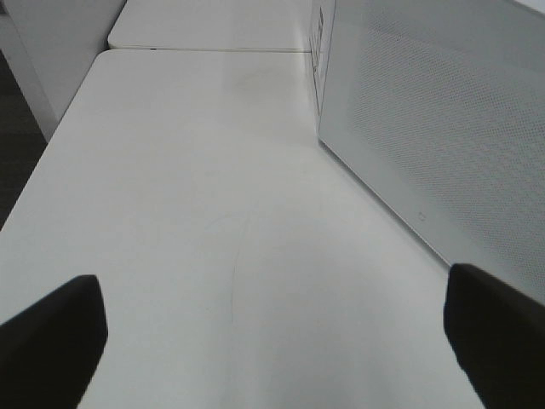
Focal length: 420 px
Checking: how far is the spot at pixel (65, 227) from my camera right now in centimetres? 45.5 cm
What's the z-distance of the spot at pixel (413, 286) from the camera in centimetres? 41.2 cm
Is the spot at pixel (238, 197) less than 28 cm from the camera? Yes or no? no
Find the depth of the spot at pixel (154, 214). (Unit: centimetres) 46.9 cm
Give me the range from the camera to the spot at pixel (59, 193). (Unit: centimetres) 48.8 cm
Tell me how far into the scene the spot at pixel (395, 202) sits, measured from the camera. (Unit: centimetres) 46.2 cm
